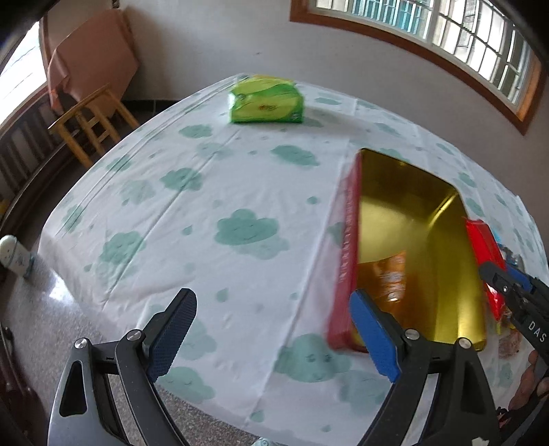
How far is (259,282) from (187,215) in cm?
11.5

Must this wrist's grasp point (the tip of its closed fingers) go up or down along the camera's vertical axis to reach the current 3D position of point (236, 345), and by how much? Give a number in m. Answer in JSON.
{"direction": "down", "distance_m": 0.061}

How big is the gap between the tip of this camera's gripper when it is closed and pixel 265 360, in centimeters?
7.7

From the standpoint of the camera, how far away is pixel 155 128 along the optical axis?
1.122ft

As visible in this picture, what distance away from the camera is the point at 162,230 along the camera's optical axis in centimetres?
21.8

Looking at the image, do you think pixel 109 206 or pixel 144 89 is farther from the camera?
pixel 144 89

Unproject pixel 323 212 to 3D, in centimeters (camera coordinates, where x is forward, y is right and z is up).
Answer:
(24.3, 5.9, 2.4)

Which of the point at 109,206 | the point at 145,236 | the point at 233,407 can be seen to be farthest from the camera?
the point at 109,206

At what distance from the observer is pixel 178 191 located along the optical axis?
0.822 feet

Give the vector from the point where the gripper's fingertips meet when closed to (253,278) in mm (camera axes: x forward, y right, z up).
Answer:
(65, -18, -8)

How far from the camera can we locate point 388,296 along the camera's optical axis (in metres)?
0.155

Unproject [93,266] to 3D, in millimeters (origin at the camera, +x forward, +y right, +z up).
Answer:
(185, -217, -40)

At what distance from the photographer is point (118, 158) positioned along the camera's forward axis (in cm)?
29.3

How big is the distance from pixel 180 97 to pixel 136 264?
1836 millimetres

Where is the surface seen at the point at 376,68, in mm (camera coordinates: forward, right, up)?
(768, 548, 877)

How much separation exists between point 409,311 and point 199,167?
32.1 centimetres

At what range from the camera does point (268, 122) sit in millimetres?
349

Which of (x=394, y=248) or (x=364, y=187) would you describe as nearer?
(x=394, y=248)

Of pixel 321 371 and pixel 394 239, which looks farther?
pixel 394 239

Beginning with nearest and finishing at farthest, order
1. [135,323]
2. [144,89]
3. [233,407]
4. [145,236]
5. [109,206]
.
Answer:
[233,407] → [135,323] → [145,236] → [109,206] → [144,89]

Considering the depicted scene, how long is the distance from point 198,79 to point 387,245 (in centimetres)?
172.2

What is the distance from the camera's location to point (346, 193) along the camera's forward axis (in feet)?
0.858

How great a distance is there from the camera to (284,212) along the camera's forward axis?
0.240 meters

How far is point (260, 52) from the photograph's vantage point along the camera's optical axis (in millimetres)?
949

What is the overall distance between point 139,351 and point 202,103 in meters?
0.497

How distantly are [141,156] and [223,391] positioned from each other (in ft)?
1.163

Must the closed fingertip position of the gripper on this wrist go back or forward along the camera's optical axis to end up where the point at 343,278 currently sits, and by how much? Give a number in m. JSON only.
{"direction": "forward", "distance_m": 0.043}
